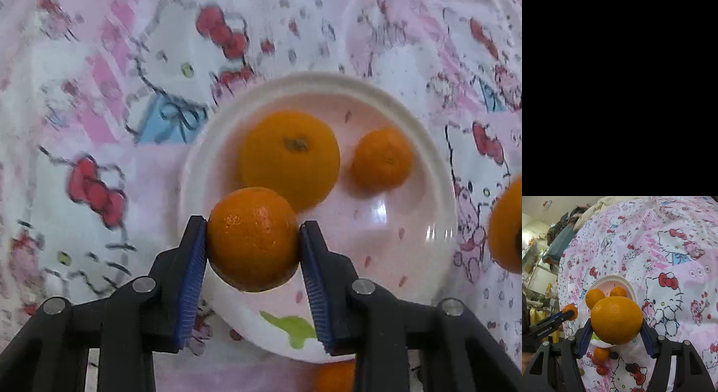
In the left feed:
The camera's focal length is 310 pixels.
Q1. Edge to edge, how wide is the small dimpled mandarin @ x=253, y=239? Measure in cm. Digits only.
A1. 3.4

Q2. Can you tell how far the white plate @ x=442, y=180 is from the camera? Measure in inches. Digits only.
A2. 8.1

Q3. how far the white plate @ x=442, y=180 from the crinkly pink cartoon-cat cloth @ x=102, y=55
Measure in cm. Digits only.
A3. 27.9

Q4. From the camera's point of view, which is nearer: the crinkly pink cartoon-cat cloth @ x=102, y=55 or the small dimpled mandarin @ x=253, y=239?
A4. small dimpled mandarin

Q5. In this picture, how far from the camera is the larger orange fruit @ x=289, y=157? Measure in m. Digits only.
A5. 0.166

